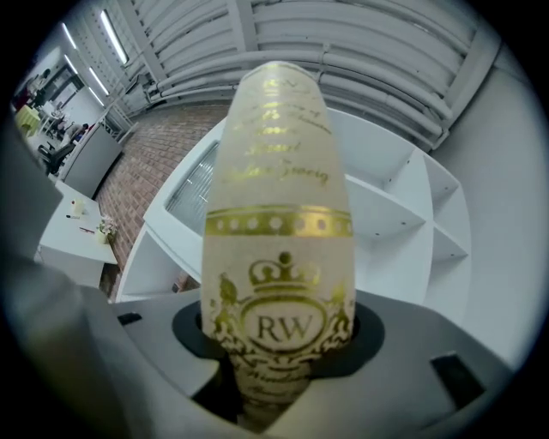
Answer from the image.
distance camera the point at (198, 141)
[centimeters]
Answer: 85.6 cm
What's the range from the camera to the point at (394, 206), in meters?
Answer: 0.254 m
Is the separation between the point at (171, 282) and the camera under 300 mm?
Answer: no
